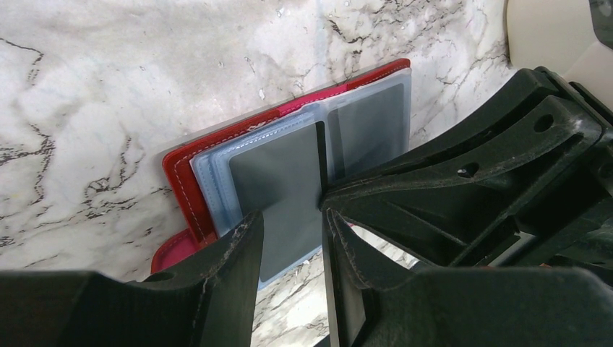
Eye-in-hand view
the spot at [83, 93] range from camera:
10.4 centimeters
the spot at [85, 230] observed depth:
12.1 centimeters
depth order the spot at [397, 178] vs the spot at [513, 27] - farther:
The spot at [513, 27]
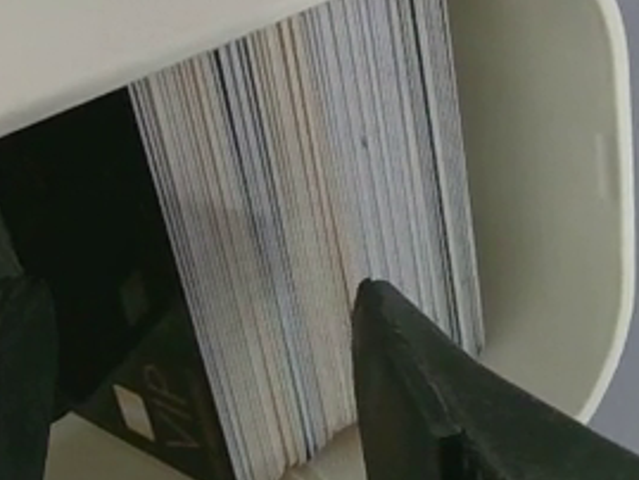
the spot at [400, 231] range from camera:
18.3 centimeters
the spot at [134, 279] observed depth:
17.1 centimeters
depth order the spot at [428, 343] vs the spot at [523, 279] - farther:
The spot at [523, 279]
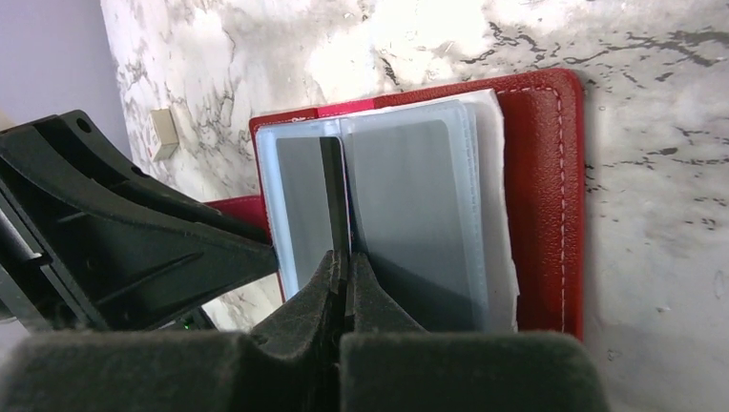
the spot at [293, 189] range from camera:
17.2 centimeters
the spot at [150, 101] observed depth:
39.3 centimeters
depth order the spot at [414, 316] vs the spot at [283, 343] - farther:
The spot at [414, 316]
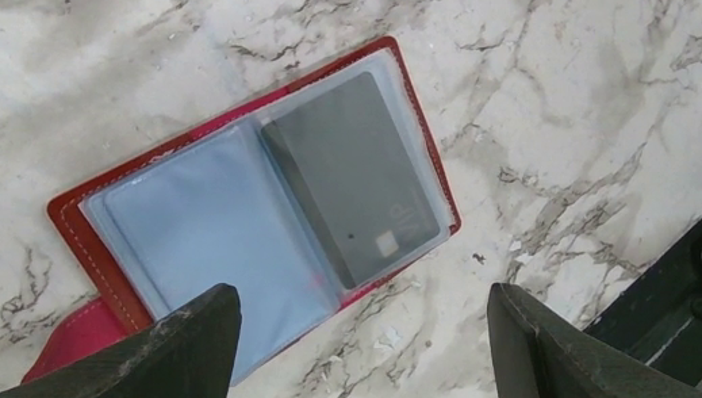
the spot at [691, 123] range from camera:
37.9 centimeters
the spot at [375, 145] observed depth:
25.8 centimeters
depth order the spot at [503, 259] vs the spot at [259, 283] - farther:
The spot at [503, 259]
